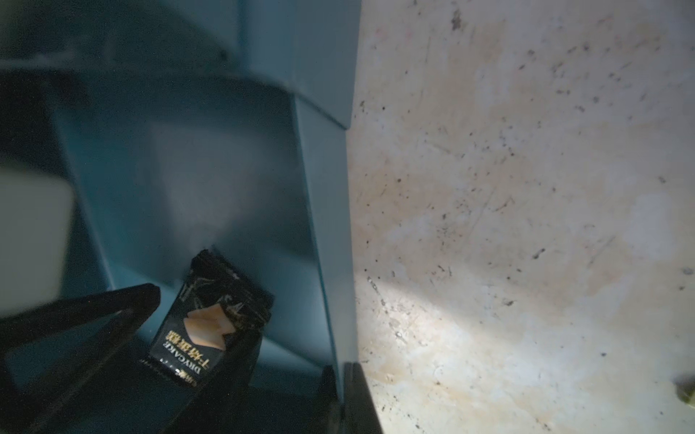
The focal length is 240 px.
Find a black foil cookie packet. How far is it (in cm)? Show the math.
Position in the image: (220, 306)
Opposite edges: (184, 384), (239, 272)
Span in the image = √((239 - 184)² + (384 - 272)²) = 125 px
Actual span ≈ 6.9 cm
Distance from the camera = focal length × actual span / span in the image = 240 × 6.9 / 125 = 13.2 cm
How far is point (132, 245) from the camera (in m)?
0.155
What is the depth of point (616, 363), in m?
0.104
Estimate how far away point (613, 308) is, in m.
0.100
